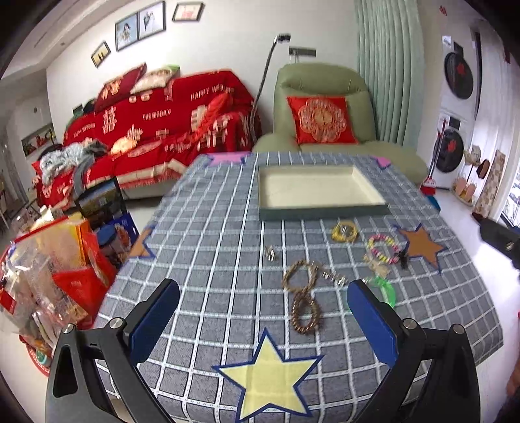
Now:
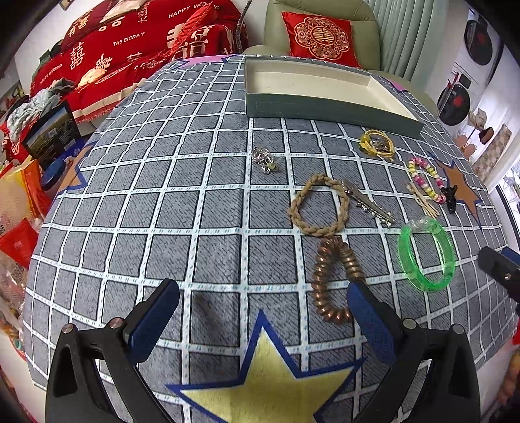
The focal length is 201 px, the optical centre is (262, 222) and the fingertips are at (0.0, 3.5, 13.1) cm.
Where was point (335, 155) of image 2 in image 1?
[314, 245]
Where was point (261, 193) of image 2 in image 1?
[268, 272]
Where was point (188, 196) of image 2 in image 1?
[228, 272]
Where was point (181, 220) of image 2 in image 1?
[225, 285]
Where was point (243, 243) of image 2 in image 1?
[257, 296]
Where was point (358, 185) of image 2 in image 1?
[325, 263]
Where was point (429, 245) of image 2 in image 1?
[376, 293]
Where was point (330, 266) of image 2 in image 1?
[302, 307]
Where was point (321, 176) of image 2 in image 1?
[301, 261]
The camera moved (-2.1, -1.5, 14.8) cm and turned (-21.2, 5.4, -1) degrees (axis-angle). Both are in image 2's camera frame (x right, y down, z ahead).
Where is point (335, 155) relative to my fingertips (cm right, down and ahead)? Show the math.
Same point in image 1: (314, 245)
Lens distortion: too large to triangulate
Depth ≈ 19.5 cm
Right of the camera ≈ 7.8 cm
Down from the camera ≈ -7.1 cm
Offset = (right, down, depth) - fingertips = (7.8, -7.1, 19.5) - (0.0, 3.5, 13.1) = (7.8, -10.6, 6.4) cm
Is that point where the fingertips would close? no
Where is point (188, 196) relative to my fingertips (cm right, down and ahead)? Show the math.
Same point in image 1: (228, 272)
Lens distortion: small
Corrected for the turn = (228, 272) rotated by (21.2, -5.4, 1) degrees = (209, 196)
Disparity in x = 209 - 188 = 21 px
Pixels from centre = 209 - 262 = -53 px
Depth = (focal length * move right - pixels from centre * move ahead) / disparity = (201 * (-2.1) - (-53) * 14.8) / 21 = (-422.1 - (-784.4)) / 21 = 362.3 / 21 = 17.3 cm
Right of the camera ≈ -6.6 cm
Down from the camera ≈ -2.4 cm
Offset = (right, down, depth) - fingertips = (-6.6, -2.4, 17.3) - (0.0, 3.5, 13.1) = (-6.6, -5.9, 4.2) cm
Is that point where the fingertips would close? no
